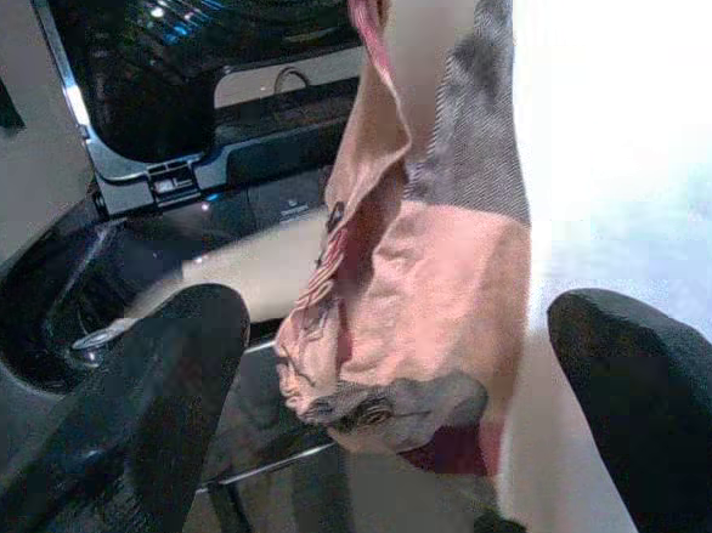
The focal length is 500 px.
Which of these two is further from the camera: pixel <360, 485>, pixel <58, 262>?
Pixel <58, 262> is farther.

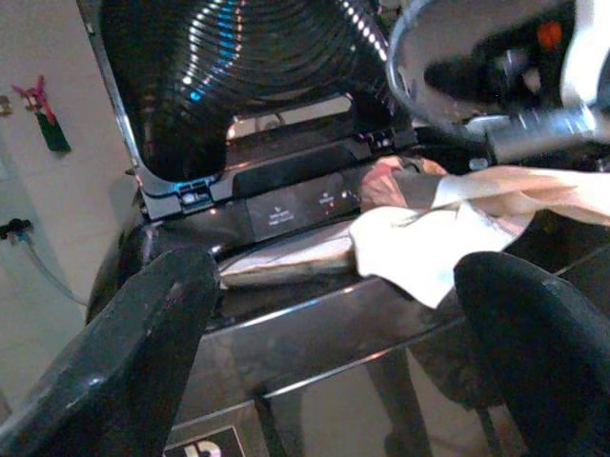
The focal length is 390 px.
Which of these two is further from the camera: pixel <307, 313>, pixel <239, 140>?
Pixel <239, 140> is farther.

